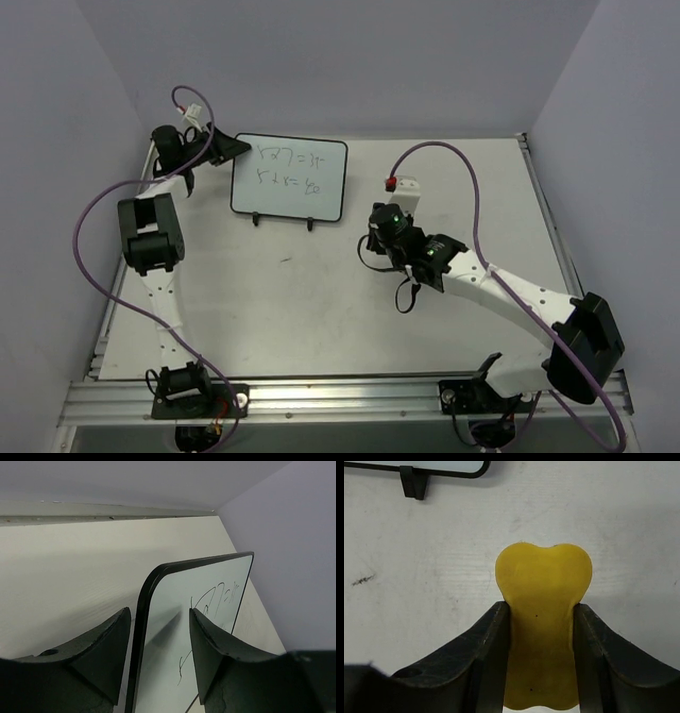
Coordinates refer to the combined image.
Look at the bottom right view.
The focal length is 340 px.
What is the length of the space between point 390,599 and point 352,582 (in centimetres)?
4.9

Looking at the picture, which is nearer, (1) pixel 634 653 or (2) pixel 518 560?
(1) pixel 634 653

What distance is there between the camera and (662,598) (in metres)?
0.284

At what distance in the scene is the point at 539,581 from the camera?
13.6 centimetres

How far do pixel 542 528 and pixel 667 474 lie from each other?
0.408ft

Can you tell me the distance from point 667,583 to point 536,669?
0.624ft

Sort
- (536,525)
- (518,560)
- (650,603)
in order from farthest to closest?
(536,525) → (650,603) → (518,560)

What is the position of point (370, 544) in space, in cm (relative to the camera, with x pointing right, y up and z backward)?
(-14.8, 4.6, -36.5)

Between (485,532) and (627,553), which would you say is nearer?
(627,553)

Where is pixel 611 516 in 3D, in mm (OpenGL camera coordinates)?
(91, 64, -299)

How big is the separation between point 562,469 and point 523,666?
0.743 ft

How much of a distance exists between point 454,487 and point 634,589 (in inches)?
7.95

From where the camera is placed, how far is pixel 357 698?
35 mm

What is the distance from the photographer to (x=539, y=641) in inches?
5.55

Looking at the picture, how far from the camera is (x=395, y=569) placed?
356 millimetres

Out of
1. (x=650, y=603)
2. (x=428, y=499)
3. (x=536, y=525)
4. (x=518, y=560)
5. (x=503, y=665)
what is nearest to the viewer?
(x=503, y=665)

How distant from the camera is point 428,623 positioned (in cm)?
34.2

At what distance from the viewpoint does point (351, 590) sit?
368 mm

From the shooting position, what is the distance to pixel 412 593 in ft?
1.144

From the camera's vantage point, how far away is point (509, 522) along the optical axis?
325mm

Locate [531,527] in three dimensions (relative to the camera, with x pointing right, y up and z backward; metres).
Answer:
(0.019, 0.057, -0.319)

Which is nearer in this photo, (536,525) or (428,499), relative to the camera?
(536,525)

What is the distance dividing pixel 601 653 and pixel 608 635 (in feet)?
0.050
